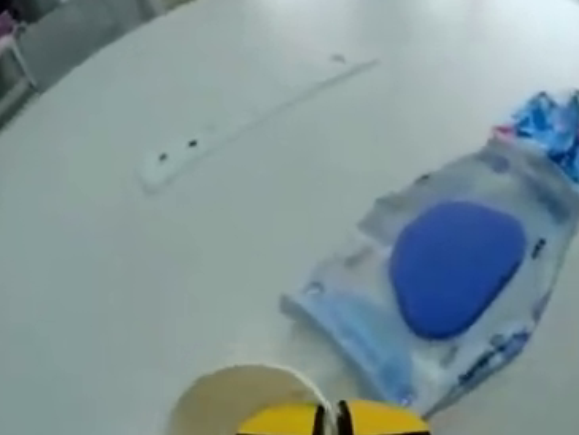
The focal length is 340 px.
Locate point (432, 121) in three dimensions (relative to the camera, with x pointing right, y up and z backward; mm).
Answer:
(132, 94, -289)

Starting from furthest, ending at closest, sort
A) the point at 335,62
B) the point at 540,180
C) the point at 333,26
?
the point at 333,26, the point at 335,62, the point at 540,180

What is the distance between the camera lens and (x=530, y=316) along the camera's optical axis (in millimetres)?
167

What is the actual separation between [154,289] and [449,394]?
215 millimetres

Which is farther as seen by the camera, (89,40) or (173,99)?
(89,40)

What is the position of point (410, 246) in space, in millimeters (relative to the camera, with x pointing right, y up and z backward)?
(77, -18, -205)

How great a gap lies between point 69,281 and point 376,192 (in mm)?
284

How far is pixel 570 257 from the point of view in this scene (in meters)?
0.188

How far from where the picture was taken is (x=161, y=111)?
15.05 inches

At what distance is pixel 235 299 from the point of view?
22.2 cm

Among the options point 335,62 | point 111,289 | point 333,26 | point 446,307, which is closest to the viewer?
point 446,307

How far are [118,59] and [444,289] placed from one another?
2.237 ft

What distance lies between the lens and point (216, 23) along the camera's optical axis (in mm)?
541

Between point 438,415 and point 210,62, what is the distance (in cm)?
47.8

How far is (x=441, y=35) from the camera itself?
1.300 feet

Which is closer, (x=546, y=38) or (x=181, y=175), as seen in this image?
(x=181, y=175)

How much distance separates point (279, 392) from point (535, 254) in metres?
0.198

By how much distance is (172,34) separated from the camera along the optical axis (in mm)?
562

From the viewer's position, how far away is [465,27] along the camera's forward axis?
411 mm

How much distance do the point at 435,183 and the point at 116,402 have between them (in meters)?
0.281

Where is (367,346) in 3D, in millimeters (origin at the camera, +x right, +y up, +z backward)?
(42, -70, -169)

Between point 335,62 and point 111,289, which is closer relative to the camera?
point 111,289

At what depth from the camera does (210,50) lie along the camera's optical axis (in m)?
0.464
